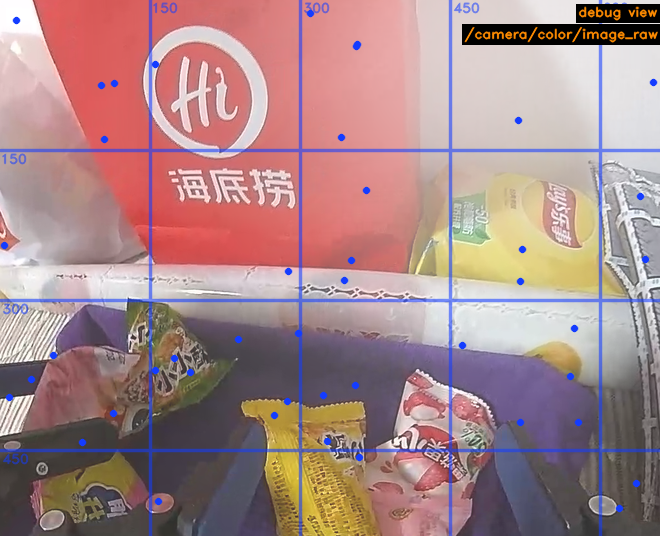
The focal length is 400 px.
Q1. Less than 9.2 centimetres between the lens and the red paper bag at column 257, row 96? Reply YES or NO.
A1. NO.

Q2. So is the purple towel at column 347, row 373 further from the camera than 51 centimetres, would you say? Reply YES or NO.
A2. NO.

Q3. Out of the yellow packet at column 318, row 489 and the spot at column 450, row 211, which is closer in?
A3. The yellow packet at column 318, row 489.

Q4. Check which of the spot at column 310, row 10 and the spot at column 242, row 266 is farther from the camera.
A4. The spot at column 242, row 266.

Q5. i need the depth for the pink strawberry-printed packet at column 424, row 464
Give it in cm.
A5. Around 17.3 centimetres.

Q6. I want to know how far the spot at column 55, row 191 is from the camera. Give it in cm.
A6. Around 27.7 centimetres.

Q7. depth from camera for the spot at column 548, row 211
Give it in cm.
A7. Around 25.8 centimetres.

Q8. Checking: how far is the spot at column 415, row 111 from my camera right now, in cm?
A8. Around 20.4 centimetres.

